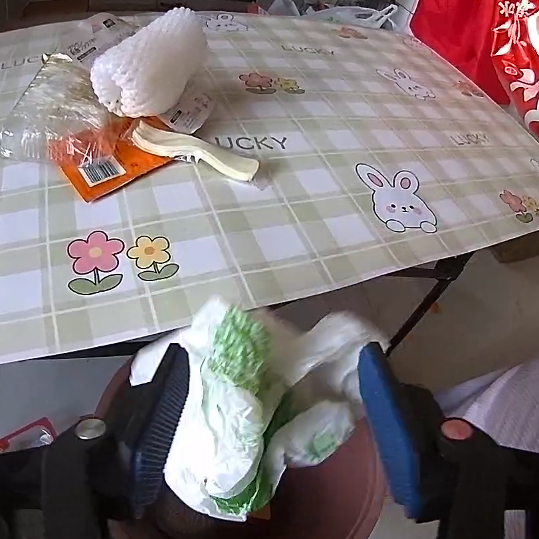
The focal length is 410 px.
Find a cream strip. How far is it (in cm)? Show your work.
Pixel: (208, 153)
Edges: (131, 131), (257, 172)
Span in the image = sqrt((257 - 131)**2 + (172 - 131)**2) = 133 px
Real span ~ 11.8 cm
Distance from the camera = focal length * real span / span in the image = 410 * 11.8 / 133 = 36.4 cm
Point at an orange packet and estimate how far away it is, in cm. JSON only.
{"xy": [108, 166], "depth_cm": 32.8}
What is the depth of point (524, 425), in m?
0.296
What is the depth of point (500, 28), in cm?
72.9
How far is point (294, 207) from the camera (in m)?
0.350
